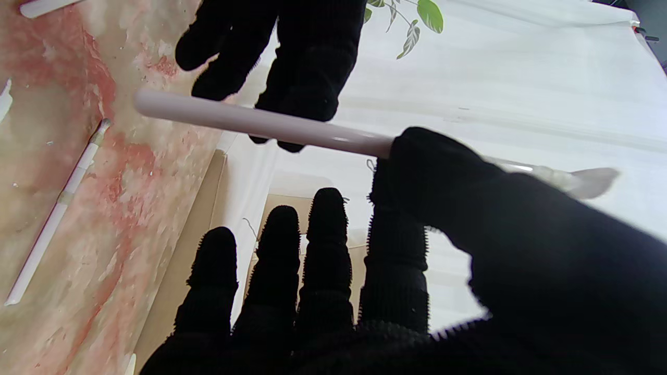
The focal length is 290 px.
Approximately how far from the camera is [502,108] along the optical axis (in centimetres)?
76.5

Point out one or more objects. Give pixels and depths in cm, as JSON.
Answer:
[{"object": "handle", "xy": [249, 122], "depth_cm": 9.3}]

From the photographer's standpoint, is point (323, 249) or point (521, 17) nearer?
point (323, 249)

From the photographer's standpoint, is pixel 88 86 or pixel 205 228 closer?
pixel 88 86

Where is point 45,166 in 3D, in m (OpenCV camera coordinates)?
(-0.222, -0.015, 0.224)

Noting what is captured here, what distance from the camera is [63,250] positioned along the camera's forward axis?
0.864ft

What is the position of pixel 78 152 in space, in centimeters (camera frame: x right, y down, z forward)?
(-21.9, -3.0, 25.2)

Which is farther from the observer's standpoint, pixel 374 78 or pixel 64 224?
pixel 374 78

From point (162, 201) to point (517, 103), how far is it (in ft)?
2.906

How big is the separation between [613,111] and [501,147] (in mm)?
399

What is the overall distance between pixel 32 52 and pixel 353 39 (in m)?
0.223

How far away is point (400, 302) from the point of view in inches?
3.83

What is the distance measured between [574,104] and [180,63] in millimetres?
1023

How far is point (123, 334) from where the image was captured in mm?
402

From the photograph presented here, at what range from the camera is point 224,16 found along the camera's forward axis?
17.0 cm

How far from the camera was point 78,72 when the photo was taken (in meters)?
0.230

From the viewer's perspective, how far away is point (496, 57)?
0.829 m

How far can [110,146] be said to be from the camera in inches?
11.33
